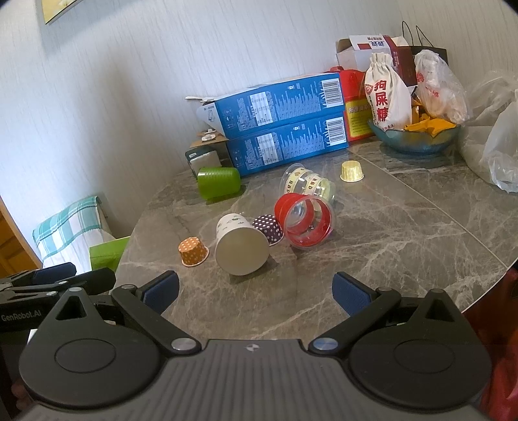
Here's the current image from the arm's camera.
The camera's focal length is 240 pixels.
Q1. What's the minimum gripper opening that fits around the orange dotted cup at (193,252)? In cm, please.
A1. 4.4

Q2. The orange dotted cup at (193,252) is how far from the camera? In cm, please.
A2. 36.2

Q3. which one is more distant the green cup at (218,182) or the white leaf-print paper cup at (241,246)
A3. green cup

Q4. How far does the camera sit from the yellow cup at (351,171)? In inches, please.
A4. 17.1

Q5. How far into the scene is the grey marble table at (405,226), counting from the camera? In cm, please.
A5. 30.1

